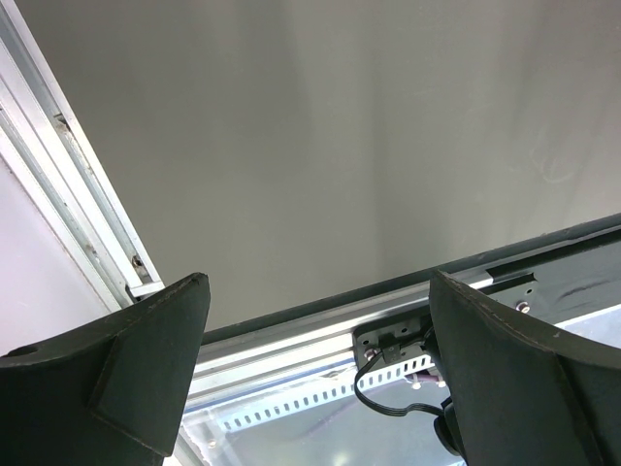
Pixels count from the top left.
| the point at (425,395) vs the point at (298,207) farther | the point at (425,395) |
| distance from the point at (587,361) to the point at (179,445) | 437 mm |
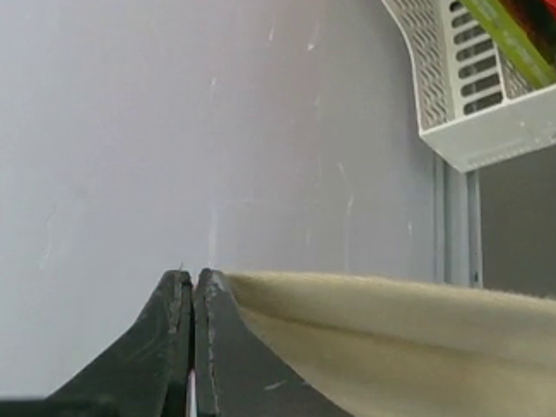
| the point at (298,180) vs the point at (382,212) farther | the point at (382,212) |
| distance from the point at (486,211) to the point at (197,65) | 335 mm |
